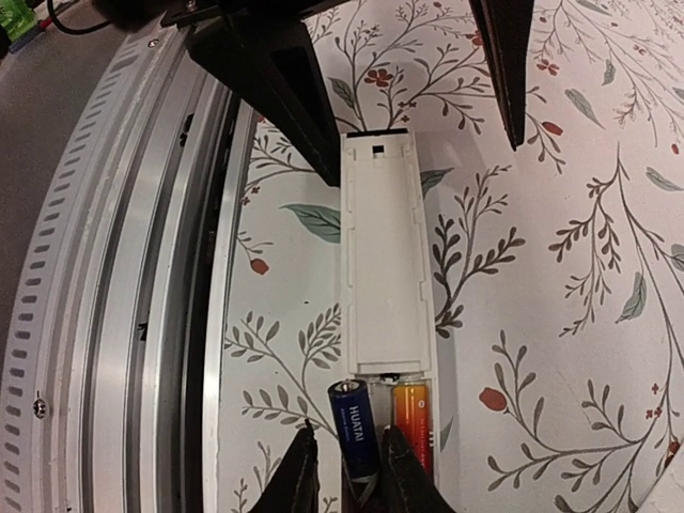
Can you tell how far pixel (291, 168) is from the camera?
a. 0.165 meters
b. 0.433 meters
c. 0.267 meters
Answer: a
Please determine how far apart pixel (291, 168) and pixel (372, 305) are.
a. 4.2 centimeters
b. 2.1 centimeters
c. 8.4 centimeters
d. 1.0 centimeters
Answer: c
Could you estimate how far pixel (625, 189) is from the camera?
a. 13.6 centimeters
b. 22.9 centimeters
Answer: a
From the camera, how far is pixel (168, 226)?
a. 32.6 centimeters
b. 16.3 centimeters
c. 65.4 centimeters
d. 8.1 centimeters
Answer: b
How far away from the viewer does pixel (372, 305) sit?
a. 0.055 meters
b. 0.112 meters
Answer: b
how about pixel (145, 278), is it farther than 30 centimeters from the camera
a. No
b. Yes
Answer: a
